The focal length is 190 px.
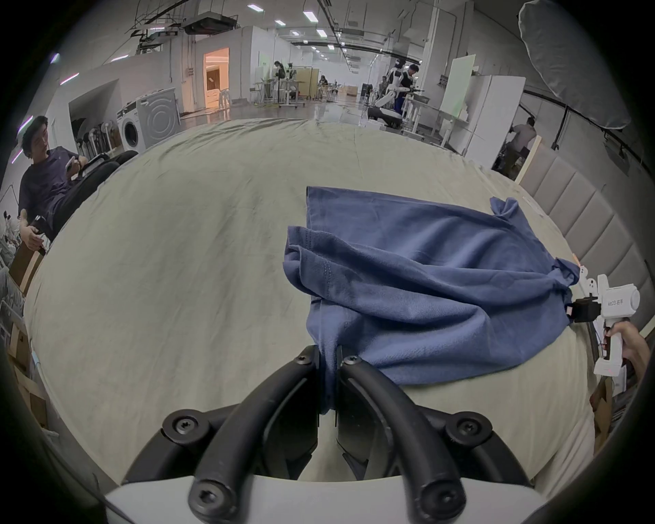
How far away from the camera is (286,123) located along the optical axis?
2.142ft

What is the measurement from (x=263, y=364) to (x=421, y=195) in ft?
1.284

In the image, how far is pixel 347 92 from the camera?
4.944 m

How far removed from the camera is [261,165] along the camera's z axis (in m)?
0.361

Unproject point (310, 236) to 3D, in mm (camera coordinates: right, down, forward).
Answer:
(-16, -24, 176)

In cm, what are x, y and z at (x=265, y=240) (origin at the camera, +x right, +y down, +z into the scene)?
(-7.4, -2.7, 22.6)

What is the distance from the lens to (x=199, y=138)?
0.521 m

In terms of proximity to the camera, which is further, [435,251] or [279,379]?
[435,251]

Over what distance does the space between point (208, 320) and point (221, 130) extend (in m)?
0.795

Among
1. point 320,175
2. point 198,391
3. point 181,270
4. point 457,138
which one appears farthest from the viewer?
point 457,138

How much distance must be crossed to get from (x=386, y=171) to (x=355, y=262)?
32.7cm

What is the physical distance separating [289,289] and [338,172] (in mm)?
279

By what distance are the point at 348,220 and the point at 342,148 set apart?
13.17 inches

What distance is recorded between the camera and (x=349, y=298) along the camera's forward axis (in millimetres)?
151

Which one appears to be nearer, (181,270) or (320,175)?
(181,270)

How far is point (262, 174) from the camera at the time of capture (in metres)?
0.333

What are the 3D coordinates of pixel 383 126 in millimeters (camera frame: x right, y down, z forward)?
(854, -2073, 2401)

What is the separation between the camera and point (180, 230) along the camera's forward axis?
0.223m

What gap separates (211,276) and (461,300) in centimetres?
26.1

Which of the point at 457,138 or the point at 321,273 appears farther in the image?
the point at 457,138

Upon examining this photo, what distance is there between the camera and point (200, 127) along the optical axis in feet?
2.153

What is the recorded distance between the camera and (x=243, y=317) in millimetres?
163

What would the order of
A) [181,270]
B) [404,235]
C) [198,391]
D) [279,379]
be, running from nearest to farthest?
[279,379], [198,391], [181,270], [404,235]
